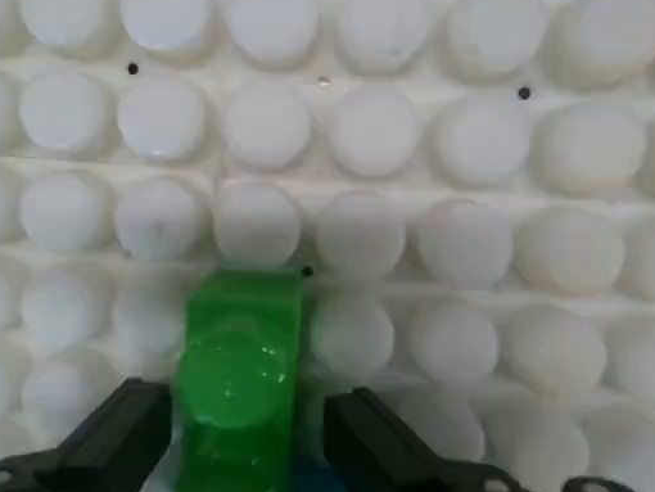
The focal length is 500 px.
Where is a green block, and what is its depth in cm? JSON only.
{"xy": [238, 366], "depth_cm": 11.8}
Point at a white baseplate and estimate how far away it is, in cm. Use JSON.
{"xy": [432, 113], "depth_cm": 15.1}
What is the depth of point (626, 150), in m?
0.14
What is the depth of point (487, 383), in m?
0.15
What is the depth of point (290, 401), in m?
0.13
